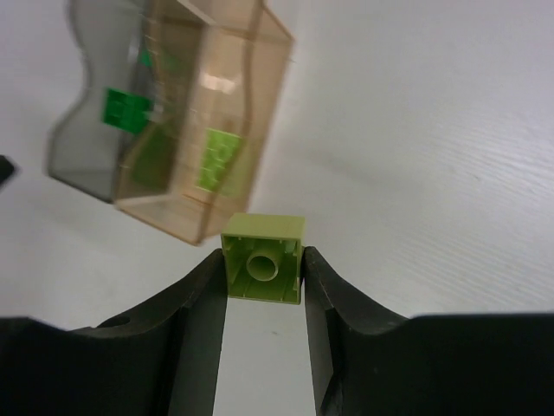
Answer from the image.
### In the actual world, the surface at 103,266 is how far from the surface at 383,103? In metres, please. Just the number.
0.309

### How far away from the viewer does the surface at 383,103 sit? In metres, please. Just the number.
0.234

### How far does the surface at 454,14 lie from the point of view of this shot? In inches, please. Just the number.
8.4

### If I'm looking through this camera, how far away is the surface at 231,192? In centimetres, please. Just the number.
26.9

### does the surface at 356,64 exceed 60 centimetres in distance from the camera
No.

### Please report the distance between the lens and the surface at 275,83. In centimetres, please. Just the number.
26.2

